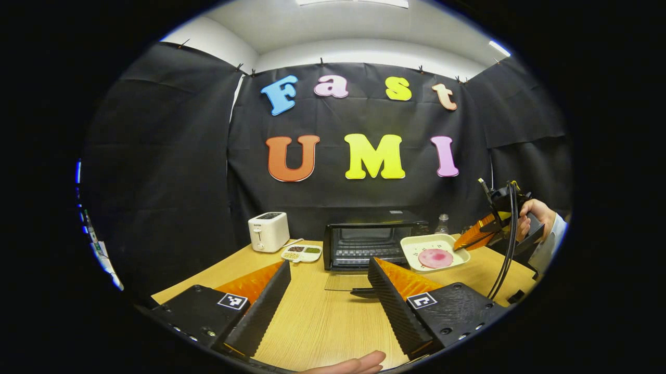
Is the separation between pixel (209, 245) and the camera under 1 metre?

yes

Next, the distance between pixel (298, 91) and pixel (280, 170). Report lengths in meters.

0.614 metres

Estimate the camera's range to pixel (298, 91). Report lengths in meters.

0.885 metres

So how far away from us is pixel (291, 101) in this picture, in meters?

0.888 metres

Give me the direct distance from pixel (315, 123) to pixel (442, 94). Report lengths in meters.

0.969 metres

